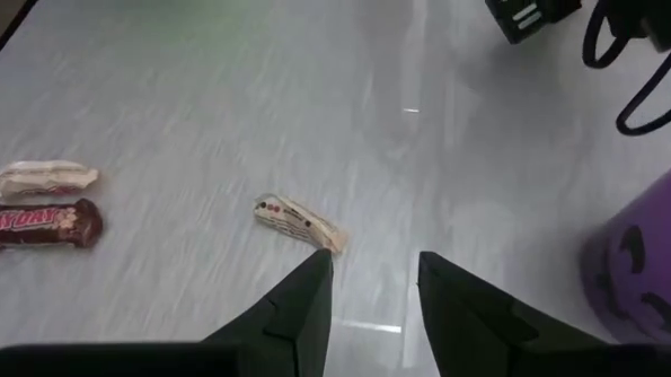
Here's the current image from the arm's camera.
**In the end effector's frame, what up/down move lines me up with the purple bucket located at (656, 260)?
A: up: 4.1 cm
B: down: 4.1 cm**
B: down: 4.1 cm

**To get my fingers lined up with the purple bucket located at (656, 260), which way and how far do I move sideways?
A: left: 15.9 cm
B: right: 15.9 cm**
B: right: 15.9 cm

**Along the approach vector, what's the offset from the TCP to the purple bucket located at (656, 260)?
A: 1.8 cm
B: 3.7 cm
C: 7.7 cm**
C: 7.7 cm

